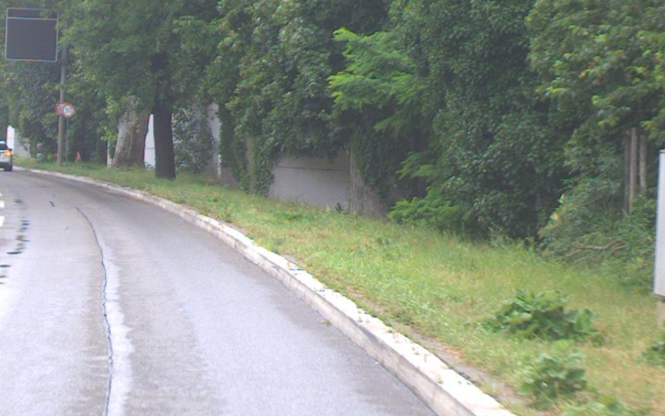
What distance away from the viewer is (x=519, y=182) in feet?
117

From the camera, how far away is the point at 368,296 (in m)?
23.0

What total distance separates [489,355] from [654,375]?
1320mm

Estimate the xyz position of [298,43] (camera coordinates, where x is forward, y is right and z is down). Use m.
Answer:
(49.73, -0.65, -3.11)

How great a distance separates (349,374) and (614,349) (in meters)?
1.73

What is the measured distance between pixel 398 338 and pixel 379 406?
3471mm

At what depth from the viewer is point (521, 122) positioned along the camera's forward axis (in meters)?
34.5

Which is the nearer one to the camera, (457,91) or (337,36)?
(457,91)

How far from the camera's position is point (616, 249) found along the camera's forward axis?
1177 inches

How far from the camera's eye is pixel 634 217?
31993 mm

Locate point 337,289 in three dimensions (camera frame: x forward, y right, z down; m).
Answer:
(23.97, 0.04, 0.74)

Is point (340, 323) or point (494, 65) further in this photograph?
point (494, 65)

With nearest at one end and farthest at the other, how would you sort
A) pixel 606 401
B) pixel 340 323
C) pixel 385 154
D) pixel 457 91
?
pixel 606 401 < pixel 340 323 < pixel 457 91 < pixel 385 154

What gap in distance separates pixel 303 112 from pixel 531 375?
34871mm

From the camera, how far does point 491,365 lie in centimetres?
1636

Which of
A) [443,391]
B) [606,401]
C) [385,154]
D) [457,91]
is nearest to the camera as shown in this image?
[606,401]

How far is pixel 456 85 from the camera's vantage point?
4274cm

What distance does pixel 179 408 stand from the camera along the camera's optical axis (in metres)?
14.7

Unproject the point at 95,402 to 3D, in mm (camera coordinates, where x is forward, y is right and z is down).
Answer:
(15017, -1366, 1112)

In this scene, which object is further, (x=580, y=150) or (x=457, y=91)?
(x=457, y=91)

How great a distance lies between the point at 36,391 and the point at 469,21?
19.5 m

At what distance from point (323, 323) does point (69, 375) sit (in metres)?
5.17

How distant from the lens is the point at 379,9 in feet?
151
